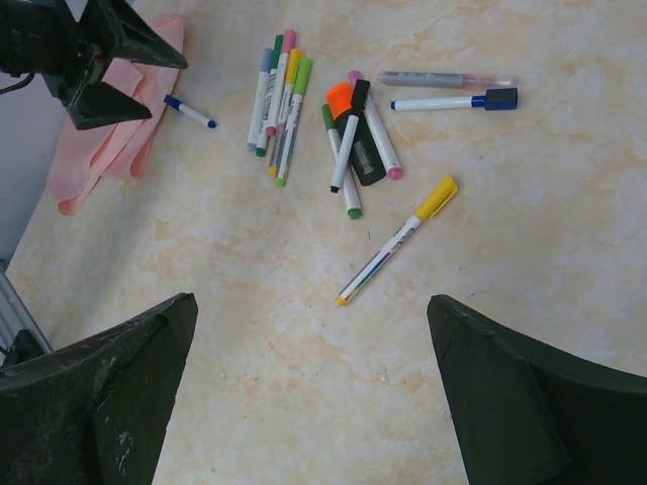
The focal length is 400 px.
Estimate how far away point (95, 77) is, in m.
0.354
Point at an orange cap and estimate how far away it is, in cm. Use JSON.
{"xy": [340, 95], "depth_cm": 37.6}
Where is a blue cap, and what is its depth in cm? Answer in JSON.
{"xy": [266, 61], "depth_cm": 44.5}
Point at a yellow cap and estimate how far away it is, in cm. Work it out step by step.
Pixel: (446, 191)
Edge pixels: (419, 220), (454, 180)
Size in pixels = sqrt((454 - 419)^2 + (220 - 180)^2) = 53 px
Real size ≈ 4.1 cm
Distance = focal length * real size / size in pixels = 400 * 4.1 / 53 = 30.9 cm
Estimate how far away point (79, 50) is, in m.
0.339
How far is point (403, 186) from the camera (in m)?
0.343
